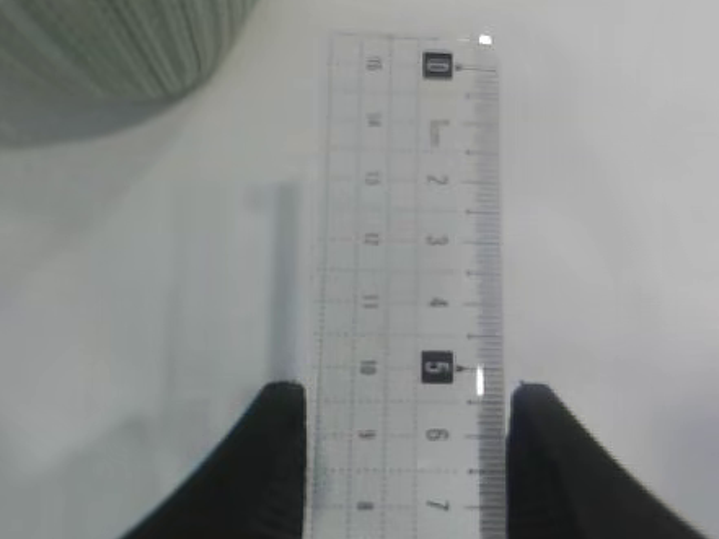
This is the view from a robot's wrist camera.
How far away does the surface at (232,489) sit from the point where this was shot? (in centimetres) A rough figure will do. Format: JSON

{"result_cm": 9}

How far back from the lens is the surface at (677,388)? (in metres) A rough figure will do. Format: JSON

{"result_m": 0.20}

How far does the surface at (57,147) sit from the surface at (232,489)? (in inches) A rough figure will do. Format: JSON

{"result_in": 6}

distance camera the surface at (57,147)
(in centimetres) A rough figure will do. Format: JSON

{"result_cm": 21}

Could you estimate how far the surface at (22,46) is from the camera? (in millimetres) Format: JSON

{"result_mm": 159}

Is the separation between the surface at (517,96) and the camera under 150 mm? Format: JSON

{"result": false}

